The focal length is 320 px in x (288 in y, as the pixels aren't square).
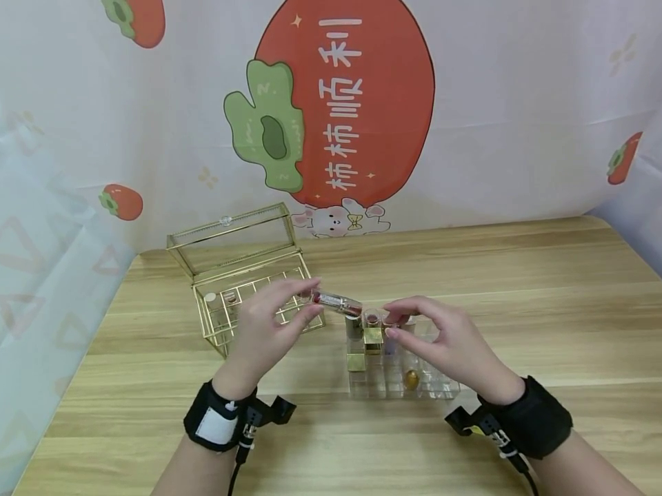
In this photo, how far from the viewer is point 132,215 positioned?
0.573 metres

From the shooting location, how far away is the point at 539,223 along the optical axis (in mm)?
677

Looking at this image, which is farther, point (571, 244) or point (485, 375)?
point (571, 244)

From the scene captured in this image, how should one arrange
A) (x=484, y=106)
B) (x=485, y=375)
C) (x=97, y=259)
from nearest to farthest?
(x=485, y=375) → (x=484, y=106) → (x=97, y=259)

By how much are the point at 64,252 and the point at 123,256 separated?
138mm

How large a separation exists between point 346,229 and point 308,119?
0.262 metres

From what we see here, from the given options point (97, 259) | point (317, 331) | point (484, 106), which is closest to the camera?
point (484, 106)

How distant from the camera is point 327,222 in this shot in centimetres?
67.8

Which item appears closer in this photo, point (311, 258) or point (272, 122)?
point (272, 122)

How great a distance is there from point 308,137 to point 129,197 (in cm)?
33.4

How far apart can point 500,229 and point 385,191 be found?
260 millimetres

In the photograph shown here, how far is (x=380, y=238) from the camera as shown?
690 mm

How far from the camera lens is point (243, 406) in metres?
0.331

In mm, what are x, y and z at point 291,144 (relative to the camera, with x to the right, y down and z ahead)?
(-63, -182, 511)

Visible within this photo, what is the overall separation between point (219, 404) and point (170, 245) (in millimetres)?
262

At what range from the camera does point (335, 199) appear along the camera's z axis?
2.068 feet

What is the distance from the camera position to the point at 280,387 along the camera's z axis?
19.32 inches

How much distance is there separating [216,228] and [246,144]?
0.546ft

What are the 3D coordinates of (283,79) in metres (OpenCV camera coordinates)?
(-0.064, -0.252, 0.431)

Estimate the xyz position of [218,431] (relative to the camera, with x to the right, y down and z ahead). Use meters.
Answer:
(-0.110, 0.200, 0.309)

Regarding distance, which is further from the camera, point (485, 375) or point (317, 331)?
point (317, 331)

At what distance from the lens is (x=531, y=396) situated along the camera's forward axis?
32.6 centimetres

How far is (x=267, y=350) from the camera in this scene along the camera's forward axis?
1.079ft
